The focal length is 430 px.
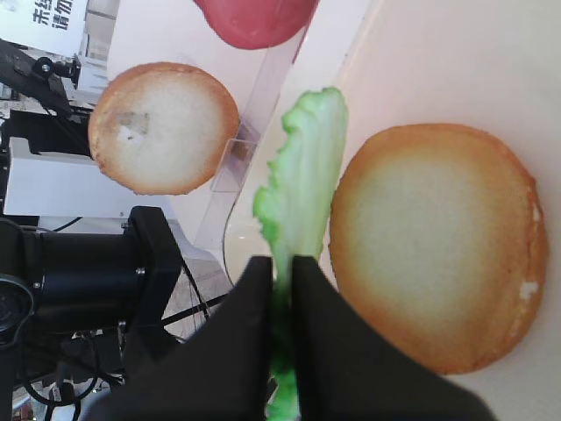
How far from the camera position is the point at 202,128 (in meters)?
0.29

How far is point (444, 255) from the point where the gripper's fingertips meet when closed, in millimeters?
73

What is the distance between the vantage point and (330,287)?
0.322ft

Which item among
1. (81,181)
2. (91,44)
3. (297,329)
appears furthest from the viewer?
(91,44)

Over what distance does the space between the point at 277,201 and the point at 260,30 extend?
0.507ft

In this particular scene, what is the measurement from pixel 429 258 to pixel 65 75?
117.2cm

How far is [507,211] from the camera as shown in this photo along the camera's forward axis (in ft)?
0.47

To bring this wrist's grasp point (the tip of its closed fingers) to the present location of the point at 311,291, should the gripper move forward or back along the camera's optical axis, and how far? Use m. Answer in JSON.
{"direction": "back", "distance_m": 0.027}

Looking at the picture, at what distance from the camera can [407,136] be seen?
0.588 ft

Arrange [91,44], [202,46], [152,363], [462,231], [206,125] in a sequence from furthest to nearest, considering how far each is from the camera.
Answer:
1. [91,44]
2. [152,363]
3. [202,46]
4. [206,125]
5. [462,231]

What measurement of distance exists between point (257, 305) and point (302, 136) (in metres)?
0.05

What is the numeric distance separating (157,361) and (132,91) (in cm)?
28.0

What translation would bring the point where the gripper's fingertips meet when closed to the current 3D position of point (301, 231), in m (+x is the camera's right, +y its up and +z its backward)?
(0.006, 0.015, -0.002)

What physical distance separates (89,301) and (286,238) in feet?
1.16

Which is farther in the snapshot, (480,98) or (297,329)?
(480,98)

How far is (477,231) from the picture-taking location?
15.3 cm

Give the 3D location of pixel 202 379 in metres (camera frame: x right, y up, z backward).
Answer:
(-0.012, -0.026, -0.062)

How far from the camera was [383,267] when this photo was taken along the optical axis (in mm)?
184

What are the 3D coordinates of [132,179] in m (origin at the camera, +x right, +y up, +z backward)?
(-0.099, 0.012, -0.284)

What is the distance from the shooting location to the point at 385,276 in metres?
0.18

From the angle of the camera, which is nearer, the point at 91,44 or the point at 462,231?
the point at 462,231

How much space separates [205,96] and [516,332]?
0.22m

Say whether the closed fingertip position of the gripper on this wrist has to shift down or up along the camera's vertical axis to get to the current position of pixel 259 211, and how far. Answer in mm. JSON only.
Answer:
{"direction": "up", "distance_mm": 21}

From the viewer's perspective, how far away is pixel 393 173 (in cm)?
18.3

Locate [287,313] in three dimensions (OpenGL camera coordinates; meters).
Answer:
(0.001, -0.031, -0.113)

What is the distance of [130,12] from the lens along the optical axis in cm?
55.7

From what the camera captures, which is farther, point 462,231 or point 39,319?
point 39,319
